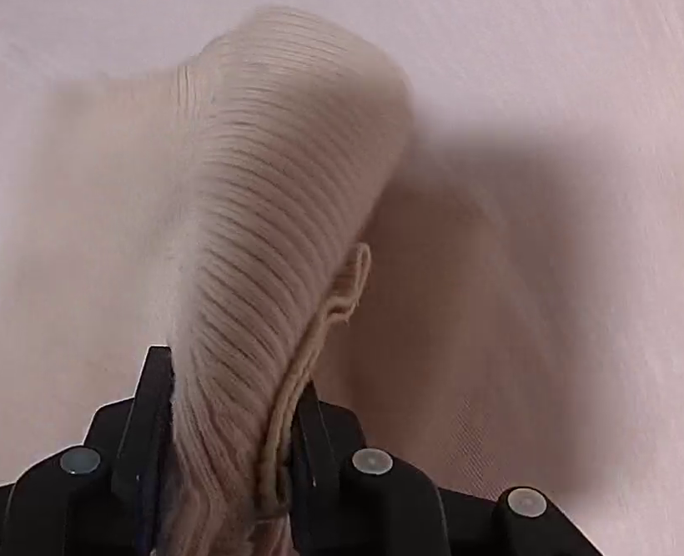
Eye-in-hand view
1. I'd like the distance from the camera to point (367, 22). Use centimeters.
29.6
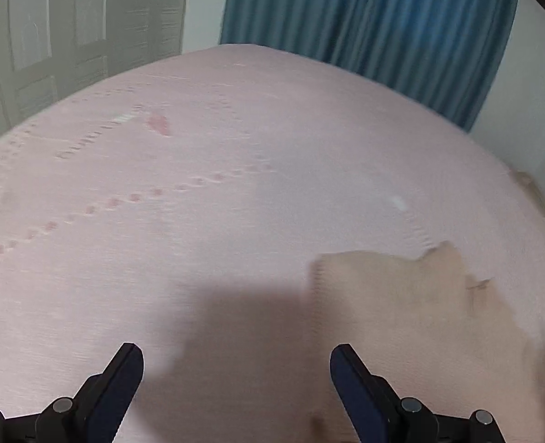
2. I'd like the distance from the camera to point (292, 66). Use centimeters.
100.0
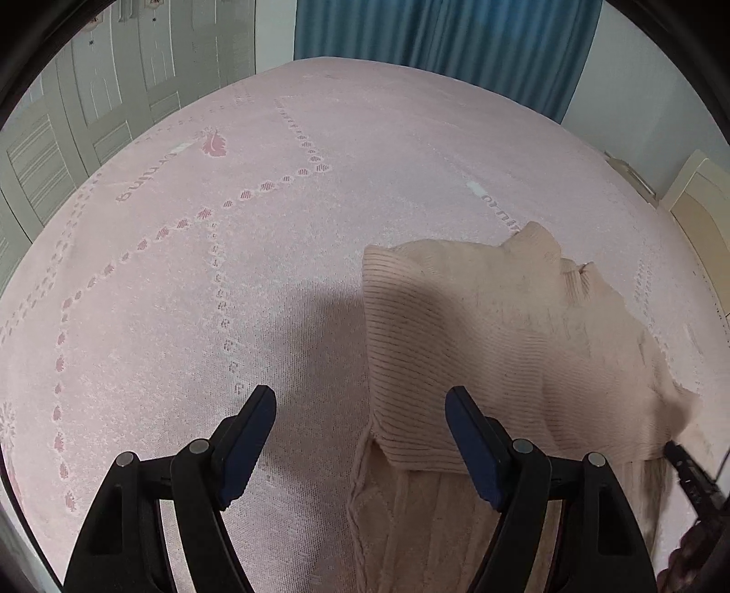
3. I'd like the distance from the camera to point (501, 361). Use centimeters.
18.4
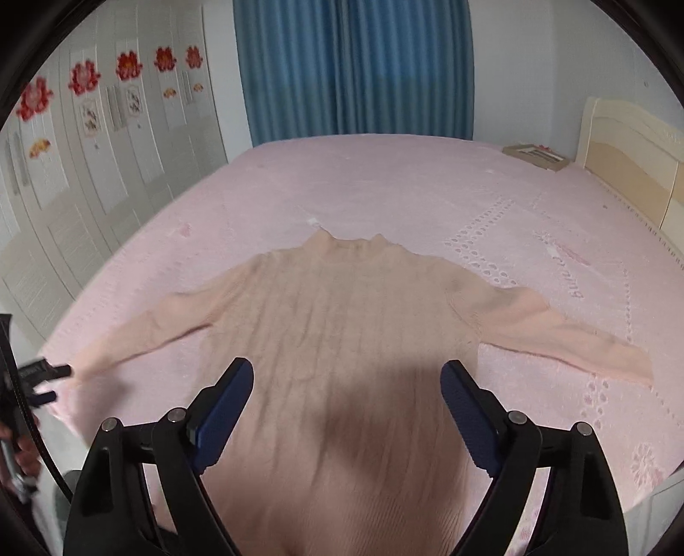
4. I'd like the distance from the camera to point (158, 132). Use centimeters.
137.0
